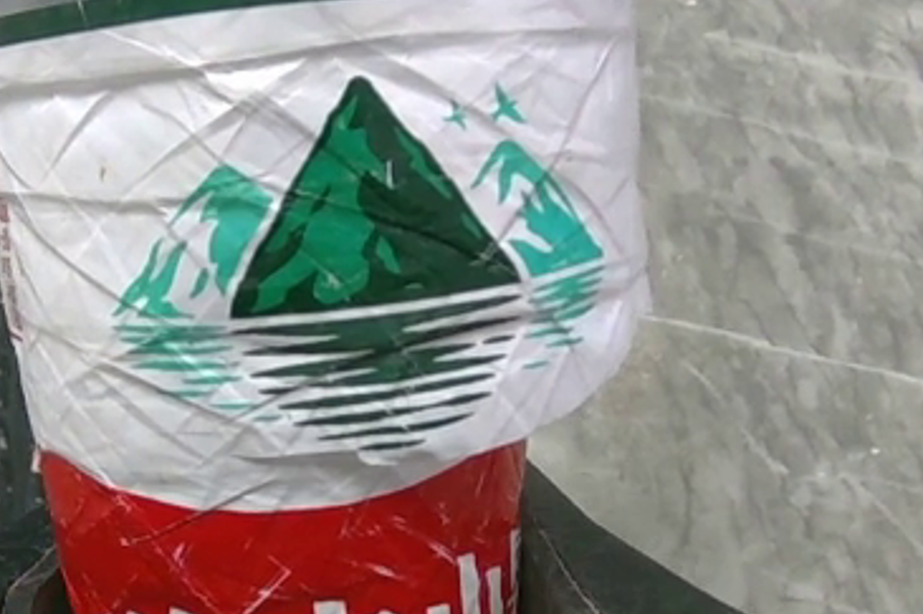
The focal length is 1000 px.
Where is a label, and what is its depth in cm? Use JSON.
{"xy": [319, 216], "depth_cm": 6.9}
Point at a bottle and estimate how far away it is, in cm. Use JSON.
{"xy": [302, 102], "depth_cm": 6.7}
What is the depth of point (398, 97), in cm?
6.8
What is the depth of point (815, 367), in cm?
31.3
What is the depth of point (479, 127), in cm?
7.1
